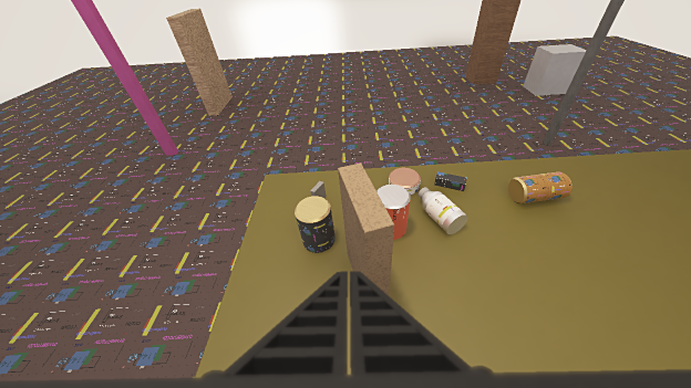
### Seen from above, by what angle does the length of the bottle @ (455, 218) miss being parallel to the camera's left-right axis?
around 65°

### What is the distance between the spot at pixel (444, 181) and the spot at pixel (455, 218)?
around 7 in

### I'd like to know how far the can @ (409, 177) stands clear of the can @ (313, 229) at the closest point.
around 8 in

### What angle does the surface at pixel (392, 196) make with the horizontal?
around 0°

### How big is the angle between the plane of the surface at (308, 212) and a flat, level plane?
around 0°

